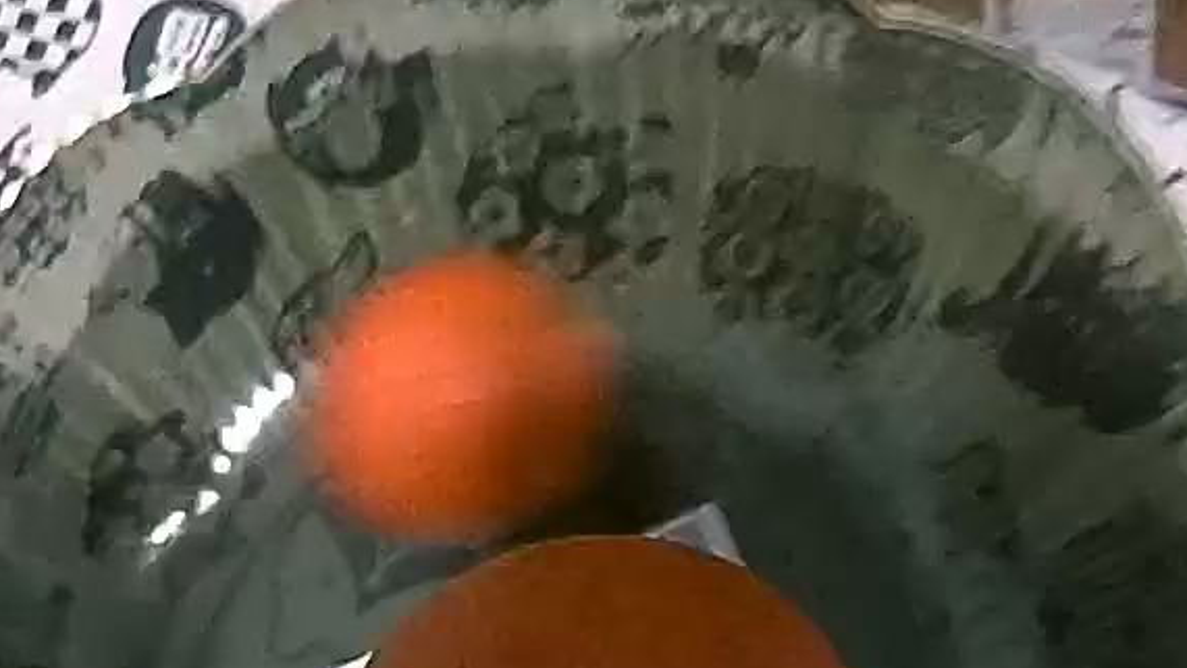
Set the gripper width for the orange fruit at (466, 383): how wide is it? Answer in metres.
about 0.043 metres
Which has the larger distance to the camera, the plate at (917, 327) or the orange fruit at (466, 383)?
the plate
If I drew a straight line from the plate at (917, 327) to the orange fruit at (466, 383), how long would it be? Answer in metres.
about 0.082 metres
